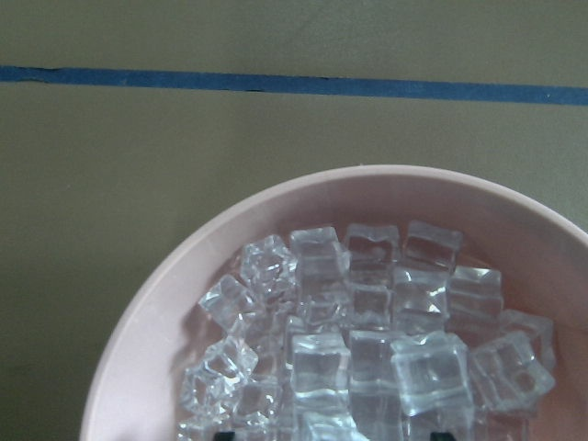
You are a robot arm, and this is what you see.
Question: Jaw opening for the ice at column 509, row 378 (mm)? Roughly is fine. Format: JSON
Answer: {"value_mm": 27}

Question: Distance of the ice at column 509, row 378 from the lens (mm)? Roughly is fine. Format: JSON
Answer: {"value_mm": 173}

